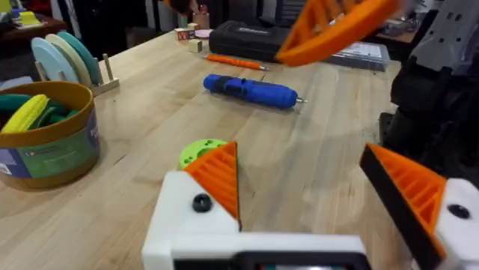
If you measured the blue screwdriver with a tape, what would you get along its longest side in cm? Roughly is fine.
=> 23 cm
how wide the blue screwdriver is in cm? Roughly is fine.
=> 5 cm
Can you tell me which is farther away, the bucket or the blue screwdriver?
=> the blue screwdriver
